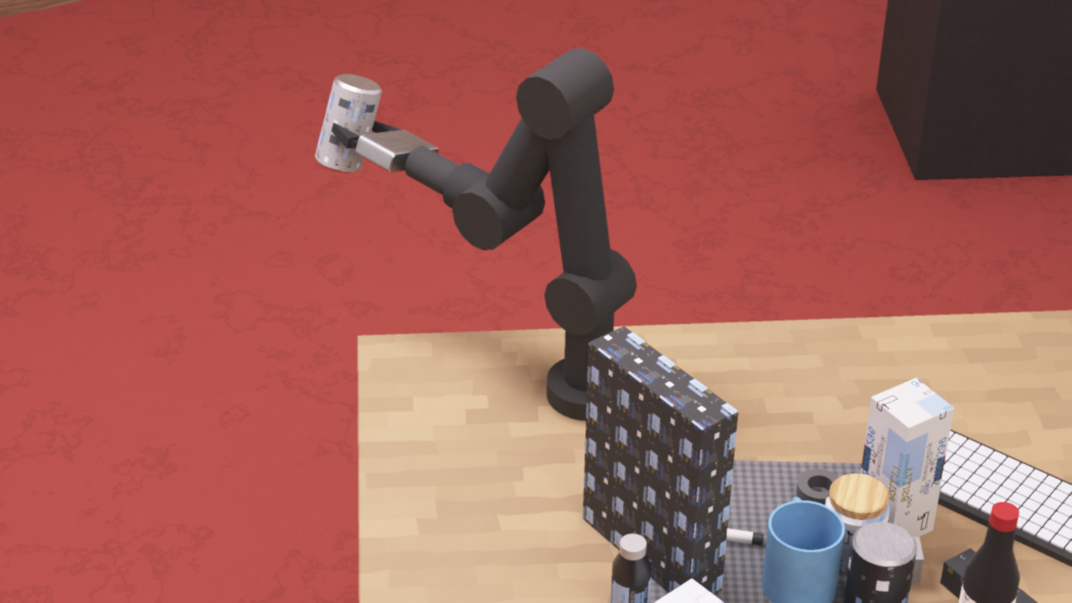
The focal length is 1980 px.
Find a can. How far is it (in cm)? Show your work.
Pixel: (351, 115)
Edge pixels: (336, 171), (360, 76)
Span in the image = √((360 - 336)² + (171 - 76)²) = 98 px
True span ≈ 13.3 cm
Depth = focal length × true span / span in the image = 1980 × 13.3 / 98 = 268.7 cm
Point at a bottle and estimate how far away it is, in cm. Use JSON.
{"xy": [631, 572], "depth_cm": 226.1}
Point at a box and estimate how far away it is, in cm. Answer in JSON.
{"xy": [657, 460], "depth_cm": 227.1}
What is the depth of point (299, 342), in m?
3.820
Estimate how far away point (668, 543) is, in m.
2.318
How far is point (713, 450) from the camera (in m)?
2.209
